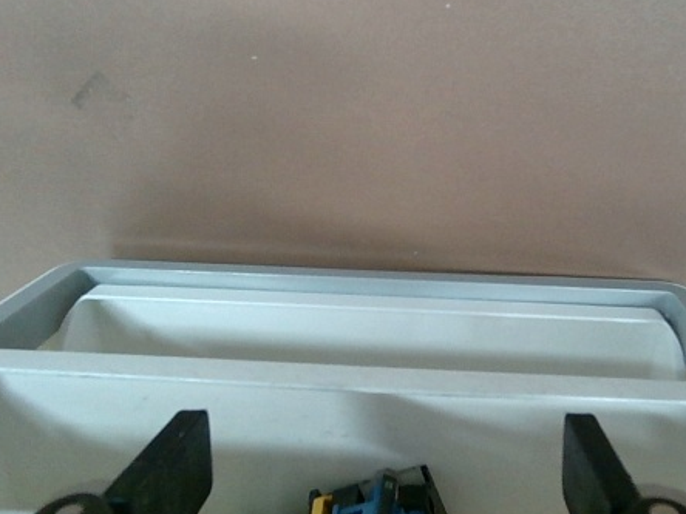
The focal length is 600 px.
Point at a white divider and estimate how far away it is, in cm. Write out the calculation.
Position in the image: (158, 321)
Endpoints: (68, 316), (679, 344)
Size in pixels = sqrt((679 - 68)**2 + (344 - 316)**2) = 612 px
Real size ~ 25.2 cm
Distance = focal length * real size / size in pixels = 600 * 25.2 / 612 = 24.7 cm
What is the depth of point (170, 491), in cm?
12.6
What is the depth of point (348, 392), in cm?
18.5
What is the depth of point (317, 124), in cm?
25.4
